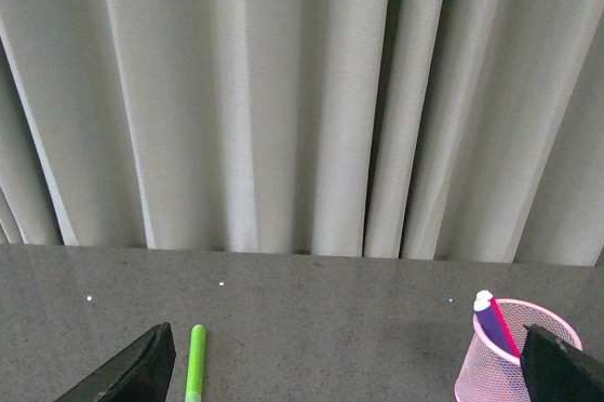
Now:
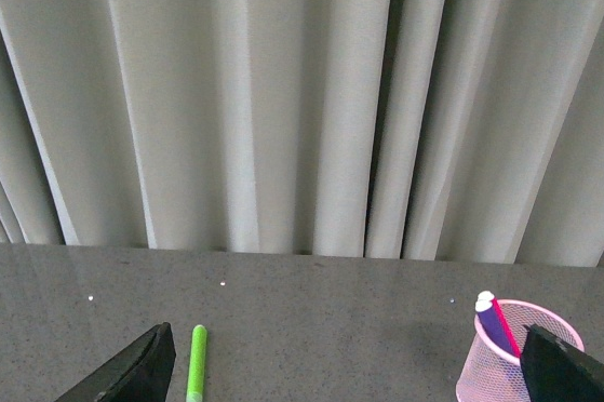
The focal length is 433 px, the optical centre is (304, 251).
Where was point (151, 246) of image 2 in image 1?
[150, 247]
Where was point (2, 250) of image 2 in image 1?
[0, 250]
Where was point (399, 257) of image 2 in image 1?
[397, 257]
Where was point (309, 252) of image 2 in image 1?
[308, 251]
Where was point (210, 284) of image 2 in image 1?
[208, 284]
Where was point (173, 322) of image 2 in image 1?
[172, 322]
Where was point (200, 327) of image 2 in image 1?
[199, 327]
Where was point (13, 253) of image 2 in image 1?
[11, 254]
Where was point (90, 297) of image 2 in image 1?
[88, 298]
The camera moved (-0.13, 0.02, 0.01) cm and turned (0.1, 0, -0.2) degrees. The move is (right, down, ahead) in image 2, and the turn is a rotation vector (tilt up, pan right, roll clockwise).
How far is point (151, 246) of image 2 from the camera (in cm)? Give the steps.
Match in image 1: (150, 247)
Lens distortion: small
With the camera's turn undone = (150, 247) rotated by (-0.1, 0, 0.2) degrees = (150, 247)
Disparity in x = 150 − 151 = -1 px, too small to triangulate
Depth ≈ 65.7 cm
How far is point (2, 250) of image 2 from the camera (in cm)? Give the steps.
Match in image 1: (0, 250)
Lens distortion: small
With the camera's turn undone = (0, 250) rotated by (-0.1, 0, 0.2) degrees = (0, 250)
Disparity in x = 0 − 2 = -2 px, too small to triangulate
Depth ≈ 63.9 cm
